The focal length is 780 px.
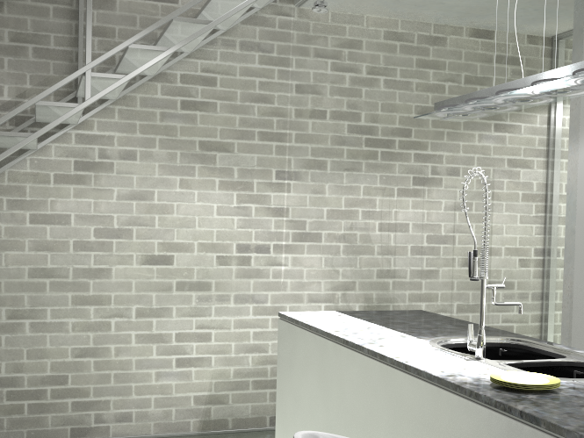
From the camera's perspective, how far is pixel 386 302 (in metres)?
5.77

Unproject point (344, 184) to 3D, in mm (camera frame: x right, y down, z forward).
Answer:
(382, -247, 5658)

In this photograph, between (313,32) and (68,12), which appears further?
(313,32)

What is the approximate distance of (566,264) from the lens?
16.1 ft

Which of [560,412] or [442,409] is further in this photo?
[442,409]

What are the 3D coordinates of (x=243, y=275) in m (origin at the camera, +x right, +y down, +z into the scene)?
(-0.34, 0.39, 5.43)

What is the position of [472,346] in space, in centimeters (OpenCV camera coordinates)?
(70, 49, 299)

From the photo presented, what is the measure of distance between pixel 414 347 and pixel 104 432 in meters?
2.75

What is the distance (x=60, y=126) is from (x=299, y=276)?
6.25 ft

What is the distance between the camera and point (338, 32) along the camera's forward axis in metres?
5.64

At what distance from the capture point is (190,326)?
5.31 m

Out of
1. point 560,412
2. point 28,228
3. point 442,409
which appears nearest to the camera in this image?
point 560,412

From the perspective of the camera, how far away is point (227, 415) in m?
5.39

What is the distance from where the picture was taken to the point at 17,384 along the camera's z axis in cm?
497

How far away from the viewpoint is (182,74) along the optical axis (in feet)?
17.4

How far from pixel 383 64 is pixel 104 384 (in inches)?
118

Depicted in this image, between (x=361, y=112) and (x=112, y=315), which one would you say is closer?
(x=112, y=315)

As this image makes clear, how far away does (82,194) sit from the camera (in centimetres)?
509

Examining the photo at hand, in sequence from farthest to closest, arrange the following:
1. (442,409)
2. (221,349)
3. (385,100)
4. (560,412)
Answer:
(385,100)
(221,349)
(442,409)
(560,412)

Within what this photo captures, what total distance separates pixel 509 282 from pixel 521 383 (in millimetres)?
3788

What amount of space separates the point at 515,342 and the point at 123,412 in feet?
9.24

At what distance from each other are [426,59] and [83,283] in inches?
117

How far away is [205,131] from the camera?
534 centimetres
